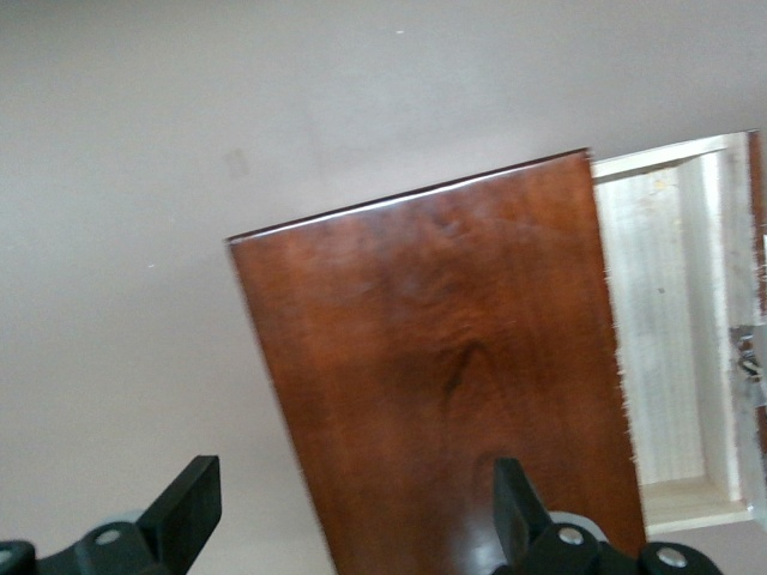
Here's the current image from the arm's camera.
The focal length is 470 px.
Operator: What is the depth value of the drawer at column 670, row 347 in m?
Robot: Around 0.406 metres.
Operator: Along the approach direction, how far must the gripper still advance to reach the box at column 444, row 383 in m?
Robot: 0.176 metres along the approach axis.
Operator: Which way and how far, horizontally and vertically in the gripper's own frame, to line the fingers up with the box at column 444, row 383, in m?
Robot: You'd move 0.052 metres to the right and 0.020 metres down.
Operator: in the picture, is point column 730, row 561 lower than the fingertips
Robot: Yes.
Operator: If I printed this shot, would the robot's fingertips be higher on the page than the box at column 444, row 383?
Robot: No.
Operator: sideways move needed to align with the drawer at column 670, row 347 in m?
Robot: 0.259 metres to the right, approximately.
